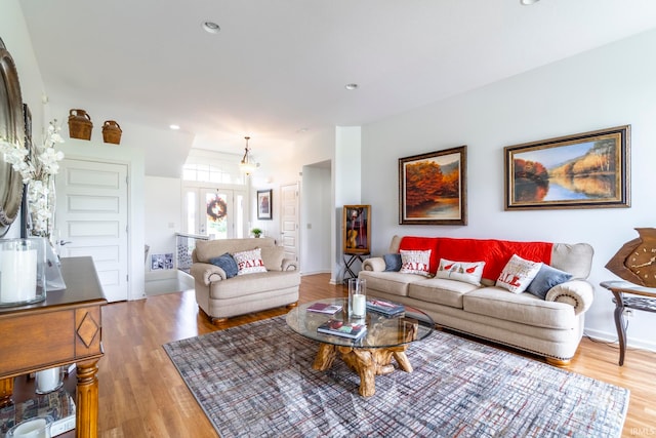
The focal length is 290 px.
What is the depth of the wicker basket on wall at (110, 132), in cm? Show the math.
Edges: (111, 120), (111, 144)
Actual size ≈ 34.6 cm
Size in the image = 144 - 120 = 24 px
Depth = focal length · actual size / size in the image = 290 · 34.6 / 24 = 418.1 cm
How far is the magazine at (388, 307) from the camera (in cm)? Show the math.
Edges: (366, 304), (404, 312)
Actual size ≈ 33.3 cm
Size in the image = √((404 - 366)² + (312 - 304)²) = 39 px
Depth = focal length · actual size / size in the image = 290 · 33.3 / 39 = 247.6 cm
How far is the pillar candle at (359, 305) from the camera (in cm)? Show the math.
Edges: (359, 294), (358, 317)
Actual size ≈ 17.7 cm
Size in the image = √((359 - 358)² + (317 - 294)²) = 23 px
Depth = focal length · actual size / size in the image = 290 · 17.7 / 23 = 223.2 cm
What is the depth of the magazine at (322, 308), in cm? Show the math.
Edges: (308, 305), (341, 310)
Actual size ≈ 28.2 cm
Size in the image = √((341 - 308)² + (310 - 305)²) = 33 px
Depth = focal length · actual size / size in the image = 290 · 28.2 / 33 = 247.8 cm
